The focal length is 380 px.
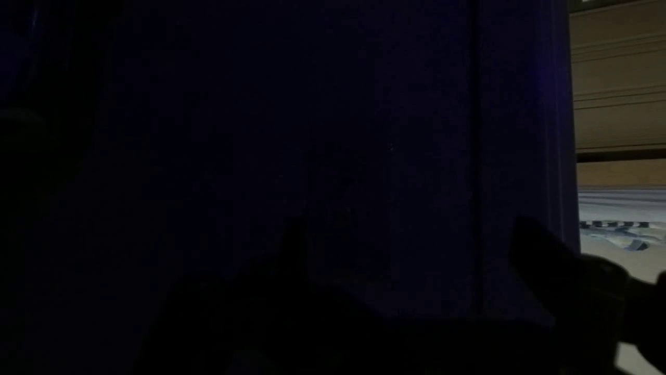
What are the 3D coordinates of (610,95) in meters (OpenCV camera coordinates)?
(0.649, -0.222, 0.903)

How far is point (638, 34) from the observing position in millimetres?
861

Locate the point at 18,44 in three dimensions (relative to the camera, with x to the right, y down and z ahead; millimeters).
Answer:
(-264, -120, 318)

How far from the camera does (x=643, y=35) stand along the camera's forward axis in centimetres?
85.8

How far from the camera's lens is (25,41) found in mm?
321

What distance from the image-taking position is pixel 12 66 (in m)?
0.318

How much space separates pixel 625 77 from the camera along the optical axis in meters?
0.886

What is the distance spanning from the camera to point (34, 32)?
1.061ft

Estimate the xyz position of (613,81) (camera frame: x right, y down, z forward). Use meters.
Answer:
(0.651, -0.252, 0.896)

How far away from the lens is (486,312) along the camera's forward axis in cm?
19.6

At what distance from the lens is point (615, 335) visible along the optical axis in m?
0.083

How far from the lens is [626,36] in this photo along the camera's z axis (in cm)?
87.2
